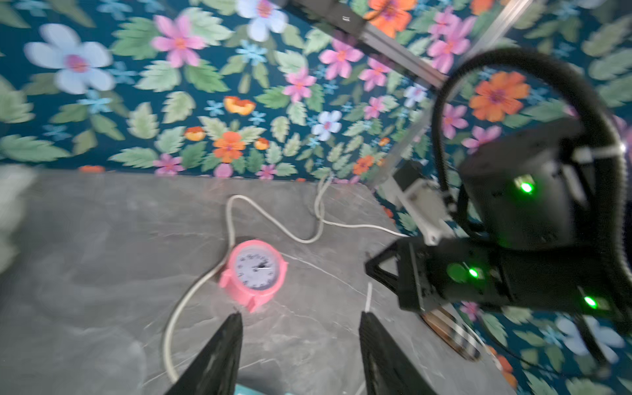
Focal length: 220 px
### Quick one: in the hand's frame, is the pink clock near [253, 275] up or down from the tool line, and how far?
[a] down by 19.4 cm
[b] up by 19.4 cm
[a] down by 19.4 cm

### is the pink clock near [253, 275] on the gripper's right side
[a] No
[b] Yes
[a] No

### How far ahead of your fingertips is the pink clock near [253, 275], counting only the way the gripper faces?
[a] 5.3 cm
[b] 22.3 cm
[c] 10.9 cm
[b] 22.3 cm

